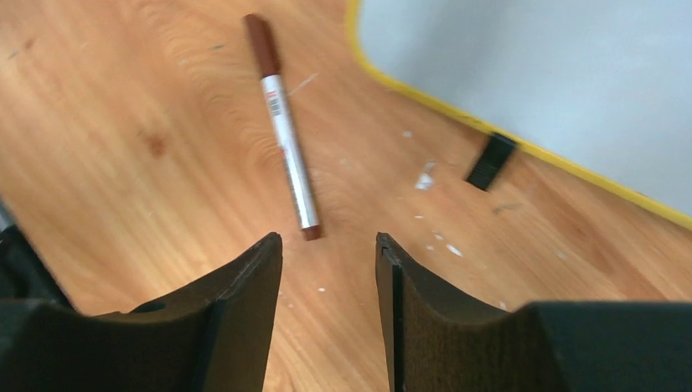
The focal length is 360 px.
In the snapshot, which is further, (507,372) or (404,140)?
(404,140)

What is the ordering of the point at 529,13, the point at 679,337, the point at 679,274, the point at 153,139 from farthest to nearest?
1. the point at 153,139
2. the point at 679,274
3. the point at 529,13
4. the point at 679,337

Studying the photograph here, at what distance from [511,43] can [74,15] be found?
0.288 m

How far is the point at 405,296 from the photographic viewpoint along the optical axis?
8.4cm

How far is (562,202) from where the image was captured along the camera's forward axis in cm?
19.2

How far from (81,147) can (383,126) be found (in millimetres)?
207

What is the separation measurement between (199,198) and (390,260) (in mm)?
160

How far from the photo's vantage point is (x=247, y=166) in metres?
0.223

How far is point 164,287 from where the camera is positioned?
0.229 metres

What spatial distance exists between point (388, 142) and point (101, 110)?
0.197 meters

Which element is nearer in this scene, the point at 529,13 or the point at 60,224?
the point at 529,13

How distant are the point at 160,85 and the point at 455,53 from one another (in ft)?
0.622

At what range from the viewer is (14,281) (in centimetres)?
24.4

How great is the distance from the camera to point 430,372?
59 millimetres

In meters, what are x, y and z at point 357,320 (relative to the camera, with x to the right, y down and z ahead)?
(0.006, 0.071, 0.207)

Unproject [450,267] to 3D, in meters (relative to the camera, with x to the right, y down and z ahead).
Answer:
(0.058, 0.040, 0.200)

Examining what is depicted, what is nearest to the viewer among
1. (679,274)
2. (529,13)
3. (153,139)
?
(529,13)

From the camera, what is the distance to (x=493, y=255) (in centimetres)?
19.6

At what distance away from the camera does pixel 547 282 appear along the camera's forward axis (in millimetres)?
191

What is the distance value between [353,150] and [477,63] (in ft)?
0.276

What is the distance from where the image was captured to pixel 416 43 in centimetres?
16.0

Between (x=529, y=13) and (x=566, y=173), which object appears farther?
(x=566, y=173)

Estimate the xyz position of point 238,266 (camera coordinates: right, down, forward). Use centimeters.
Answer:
(-3.1, 2.0, 10.4)
